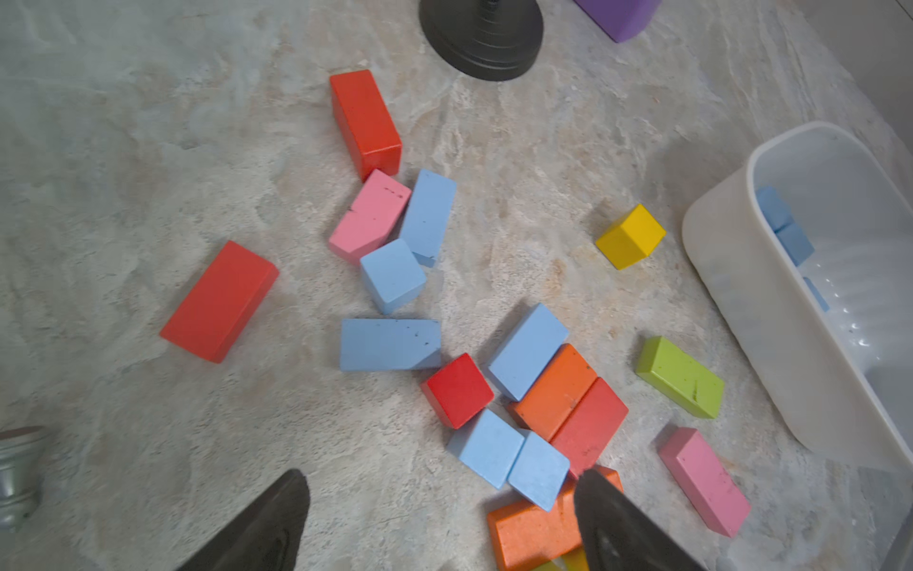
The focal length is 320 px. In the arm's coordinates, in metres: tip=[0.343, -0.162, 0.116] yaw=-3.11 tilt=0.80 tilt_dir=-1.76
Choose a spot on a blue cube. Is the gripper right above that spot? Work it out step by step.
Blue cube: pixel (486, 443)
Where the gripper would land: (406, 443)
Offset right in the picture ≈ 0.040 m
Offset up in the picture ≈ 0.002 m
Picture right, in the arm's axes = (cos(yaw), sin(yaw)) = (cos(-3.11), sin(-3.11)) = (-1.000, -0.032)
Picture up, in the arm's axes = (-sin(yaw), cos(yaw)) = (0.032, -1.000)
Move = offset right * picture right + offset up * picture up = 0.040 * (-1.000, -0.032) + 0.002 * (0.032, -1.000) = (-0.040, -0.003) m
New position = tip + move = (0.343, -0.162) + (-0.040, -0.003) = (0.303, -0.165) m
Distance to move = sqrt((-0.040)^2 + (-0.003)^2) = 0.040 m
Lined up (within 0.02 m)? 0.040 >= 0.02, so no
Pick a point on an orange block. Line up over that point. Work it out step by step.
Orange block: pixel (540, 413)
Where the gripper would land: (406, 443)
Offset right in the picture ≈ 0.081 m
Offset up in the picture ≈ 0.015 m
Picture right, in the arm's axes = (cos(yaw), sin(yaw)) = (cos(-3.11), sin(-3.11)) = (-1.000, -0.032)
Picture up, in the arm's axes = (-sin(yaw), cos(yaw)) = (0.032, -1.000)
Move = offset right * picture right + offset up * picture up = 0.081 * (-1.000, -0.032) + 0.015 * (0.032, -1.000) = (-0.081, -0.018) m
New position = tip + move = (0.343, -0.162) + (-0.081, -0.018) = (0.262, -0.180) m
Distance to move = sqrt((-0.081)^2 + (-0.018)^2) = 0.083 m
Lined up already (within 0.02 m)? 0.083 >= 0.02, so no
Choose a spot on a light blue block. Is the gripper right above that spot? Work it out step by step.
Light blue block: pixel (378, 343)
Where the gripper would land: (406, 443)
Offset right in the picture ≈ -0.019 m
Offset up in the picture ≈ 0.052 m
Picture right, in the arm's axes = (cos(yaw), sin(yaw)) = (cos(-3.11), sin(-3.11)) = (-1.000, -0.032)
Picture up, in the arm's axes = (-sin(yaw), cos(yaw)) = (0.032, -1.000)
Move = offset right * picture right + offset up * picture up = -0.019 * (-1.000, -0.032) + 0.052 * (0.032, -1.000) = (0.021, -0.051) m
New position = tip + move = (0.343, -0.162) + (0.021, -0.051) = (0.364, -0.213) m
Distance to move = sqrt(0.021^2 + (-0.051)^2) = 0.055 m
Lined up (within 0.02 m)? 0.055 >= 0.02, so no
